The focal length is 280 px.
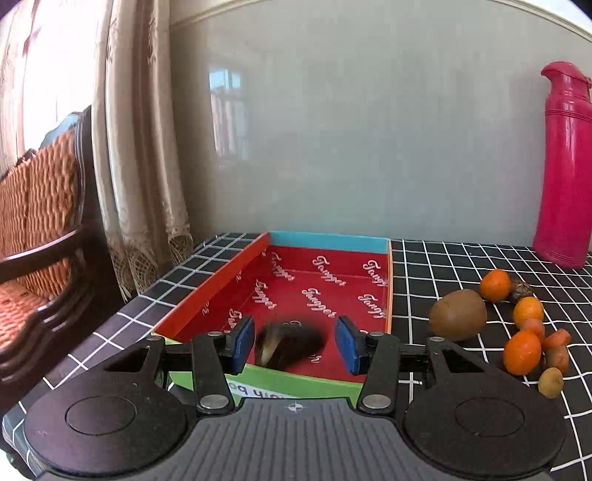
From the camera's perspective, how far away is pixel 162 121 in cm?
50.1

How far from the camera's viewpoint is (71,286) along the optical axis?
55.2cm

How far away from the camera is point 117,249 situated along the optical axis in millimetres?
540

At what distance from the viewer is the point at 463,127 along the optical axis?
41.5 cm

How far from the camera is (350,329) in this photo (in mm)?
118

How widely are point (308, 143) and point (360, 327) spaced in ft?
1.270

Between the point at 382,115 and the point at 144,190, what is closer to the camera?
the point at 382,115

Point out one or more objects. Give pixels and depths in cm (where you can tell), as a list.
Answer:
- tray (388,281)
- kiwi (458,315): 22.2 cm

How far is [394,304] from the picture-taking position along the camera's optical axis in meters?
0.311

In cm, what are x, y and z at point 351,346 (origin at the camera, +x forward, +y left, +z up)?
(10.6, -2.2, -3.7)

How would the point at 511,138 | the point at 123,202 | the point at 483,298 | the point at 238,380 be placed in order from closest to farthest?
the point at 238,380 → the point at 483,298 → the point at 511,138 → the point at 123,202

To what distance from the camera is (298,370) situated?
0.228 meters

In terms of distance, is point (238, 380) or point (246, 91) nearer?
point (238, 380)

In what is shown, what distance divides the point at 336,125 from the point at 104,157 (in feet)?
1.629

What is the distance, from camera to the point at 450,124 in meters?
0.423

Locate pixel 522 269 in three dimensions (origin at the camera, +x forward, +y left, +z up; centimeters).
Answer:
(34.9, -37.9, -2.4)

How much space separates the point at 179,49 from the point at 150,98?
169 mm

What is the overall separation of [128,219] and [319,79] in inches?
19.29
